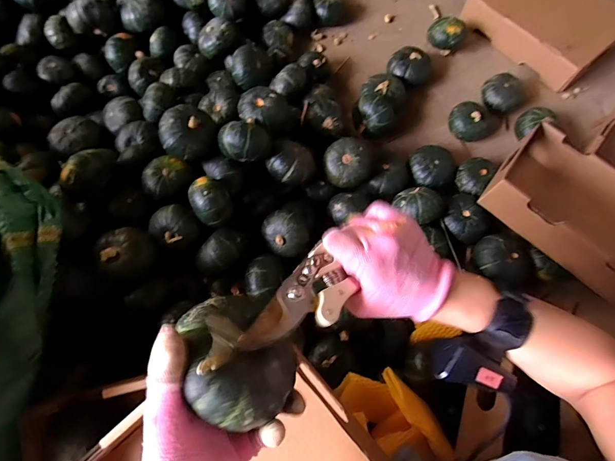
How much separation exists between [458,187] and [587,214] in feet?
0.802

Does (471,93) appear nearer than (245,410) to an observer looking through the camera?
No

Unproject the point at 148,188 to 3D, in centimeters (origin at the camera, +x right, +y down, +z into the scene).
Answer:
(-25.0, -6.5, 54.6)

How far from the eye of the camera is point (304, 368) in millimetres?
360

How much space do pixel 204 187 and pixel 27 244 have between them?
8.99 inches

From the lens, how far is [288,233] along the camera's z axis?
0.557m

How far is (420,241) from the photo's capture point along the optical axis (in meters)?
0.299

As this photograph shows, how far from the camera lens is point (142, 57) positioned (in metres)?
0.729

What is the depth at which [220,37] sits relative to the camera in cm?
69.6

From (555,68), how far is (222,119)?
0.688 metres

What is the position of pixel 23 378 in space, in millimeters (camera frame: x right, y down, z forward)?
(-349, 182, 427)

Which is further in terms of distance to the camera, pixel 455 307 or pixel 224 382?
pixel 455 307

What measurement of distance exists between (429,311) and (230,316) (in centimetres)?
16.9

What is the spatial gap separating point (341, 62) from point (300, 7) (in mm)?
144

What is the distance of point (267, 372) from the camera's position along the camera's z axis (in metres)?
0.249

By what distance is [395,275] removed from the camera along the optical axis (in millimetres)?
282

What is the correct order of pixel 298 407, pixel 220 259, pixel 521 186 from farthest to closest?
pixel 521 186 > pixel 220 259 > pixel 298 407

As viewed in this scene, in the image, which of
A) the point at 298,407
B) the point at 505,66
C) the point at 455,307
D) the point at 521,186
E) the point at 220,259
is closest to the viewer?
the point at 298,407

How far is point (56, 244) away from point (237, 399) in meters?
0.385

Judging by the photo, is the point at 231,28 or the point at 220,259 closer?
the point at 220,259

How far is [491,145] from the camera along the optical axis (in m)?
0.706

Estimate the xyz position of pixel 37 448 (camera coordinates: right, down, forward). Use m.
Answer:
(-0.326, 0.263, 0.419)

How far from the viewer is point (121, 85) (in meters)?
0.723
